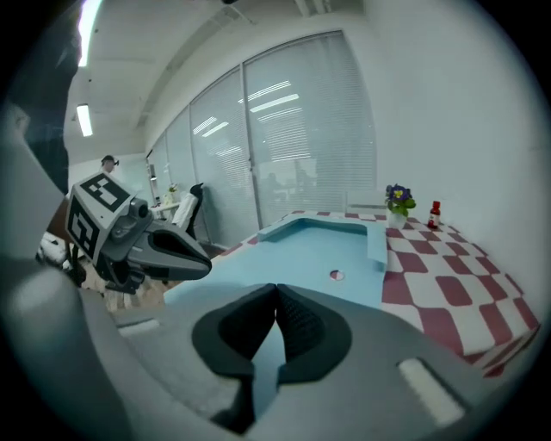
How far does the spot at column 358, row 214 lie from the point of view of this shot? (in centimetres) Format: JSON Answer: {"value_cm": 55.7}
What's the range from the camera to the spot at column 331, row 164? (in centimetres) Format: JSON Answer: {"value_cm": 92.2}
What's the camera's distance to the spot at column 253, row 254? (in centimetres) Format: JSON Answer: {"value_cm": 32.6}
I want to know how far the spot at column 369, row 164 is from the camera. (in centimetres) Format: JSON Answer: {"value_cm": 78.5}
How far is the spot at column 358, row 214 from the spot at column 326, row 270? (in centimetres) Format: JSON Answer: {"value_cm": 45.1}
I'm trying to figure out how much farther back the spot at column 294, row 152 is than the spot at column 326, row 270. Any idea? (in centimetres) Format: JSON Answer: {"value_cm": 79.0}
